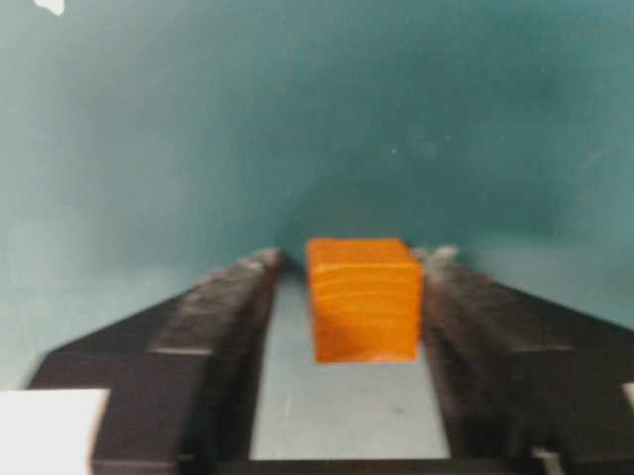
Question: Give me the direct distance from the spot at (420, 60) to the spot at (630, 367).
1: 6.7 cm
2: 10.0 cm
Answer: 2: 10.0 cm

Question: Give me the direct distance from the spot at (333, 161) to the spot at (550, 81).
1: 10.0 cm
2: 6.0 cm
Answer: 2: 6.0 cm

Question: Give me the direct distance from the spot at (161, 330) to the spot at (204, 204).
1: 4.3 cm
2: 6.8 cm
Answer: 2: 6.8 cm

Question: What depth does the camera see the spot at (161, 330) at?
1: 53.1 cm
2: 18.0 cm
3: 30.9 cm
4: 10.5 cm
Answer: 4: 10.5 cm

